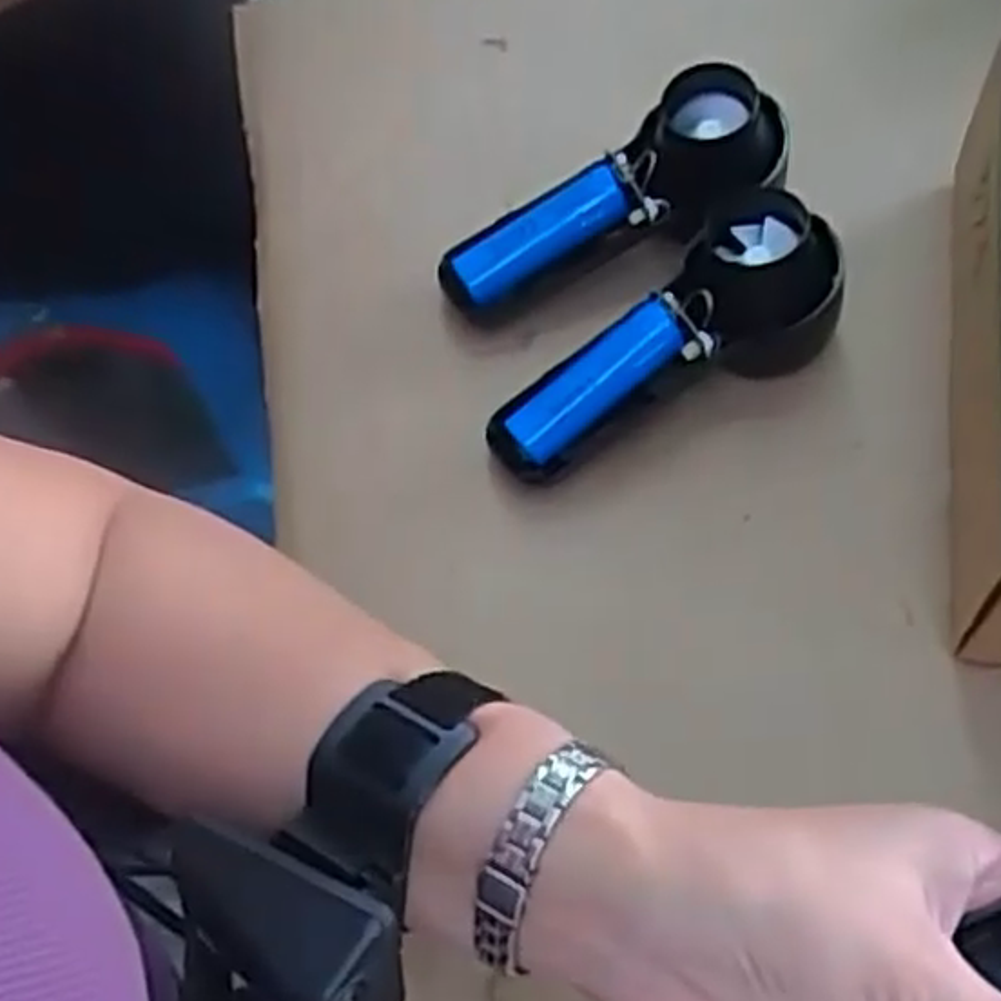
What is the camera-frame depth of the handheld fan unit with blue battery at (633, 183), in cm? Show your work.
Opposite edges: (449, 301), (773, 97)
True span parallel to the image plane ≈ 15.4 cm
Span in pixels = sqrt((773 - 449)^2 + (301 - 97)^2) = 383 px
Focal length ≈ 1180 px
Distance = focal length * true span / span in pixels = 1180 * 15.4 / 383 = 47.4 cm
